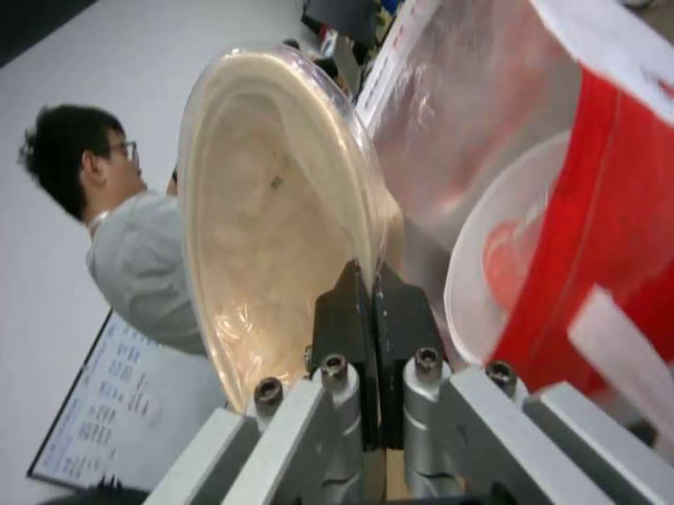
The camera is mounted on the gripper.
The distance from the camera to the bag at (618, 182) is 16.3 centimetres.
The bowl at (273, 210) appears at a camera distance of 18.5 centimetres.
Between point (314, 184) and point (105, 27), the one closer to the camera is point (314, 184).
